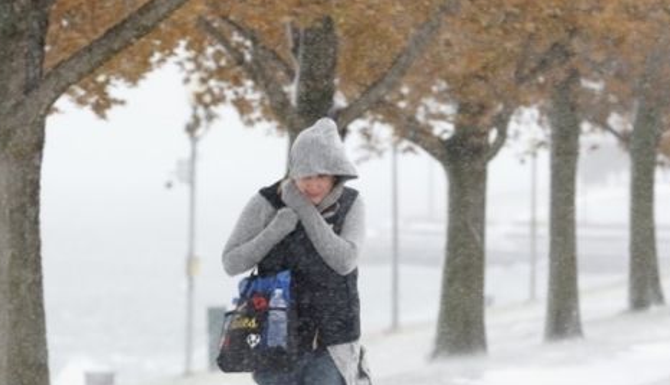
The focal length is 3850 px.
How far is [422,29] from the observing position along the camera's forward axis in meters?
41.7

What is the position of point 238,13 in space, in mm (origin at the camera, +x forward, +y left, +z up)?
(38285, 959, 1775)

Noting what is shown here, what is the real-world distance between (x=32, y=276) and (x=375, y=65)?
787 inches

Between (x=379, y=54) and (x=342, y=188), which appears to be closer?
(x=342, y=188)

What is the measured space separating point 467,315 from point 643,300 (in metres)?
19.5

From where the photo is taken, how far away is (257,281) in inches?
665

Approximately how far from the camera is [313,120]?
134ft

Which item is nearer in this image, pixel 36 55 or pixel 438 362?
pixel 36 55

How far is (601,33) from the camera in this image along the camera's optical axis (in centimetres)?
5461

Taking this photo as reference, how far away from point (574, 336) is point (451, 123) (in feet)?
22.7

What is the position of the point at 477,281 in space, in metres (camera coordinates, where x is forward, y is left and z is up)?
(54.90, -2.04, -1.27)

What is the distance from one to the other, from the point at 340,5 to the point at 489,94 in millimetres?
14581

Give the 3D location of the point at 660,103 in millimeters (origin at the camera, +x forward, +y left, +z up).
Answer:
(74040, -6269, 1720)

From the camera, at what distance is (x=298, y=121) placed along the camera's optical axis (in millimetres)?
40581

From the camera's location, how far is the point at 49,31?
38.7 metres

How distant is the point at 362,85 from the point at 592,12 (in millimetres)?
4199

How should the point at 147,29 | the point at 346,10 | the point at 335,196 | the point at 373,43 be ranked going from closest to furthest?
the point at 335,196, the point at 147,29, the point at 346,10, the point at 373,43

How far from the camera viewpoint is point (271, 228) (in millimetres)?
16882

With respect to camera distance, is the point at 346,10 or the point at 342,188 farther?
the point at 346,10

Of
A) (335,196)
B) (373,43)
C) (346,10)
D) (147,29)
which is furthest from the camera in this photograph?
(373,43)

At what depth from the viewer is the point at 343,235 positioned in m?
17.0

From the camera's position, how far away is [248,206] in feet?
55.9

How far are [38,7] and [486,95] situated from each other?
72.8 ft
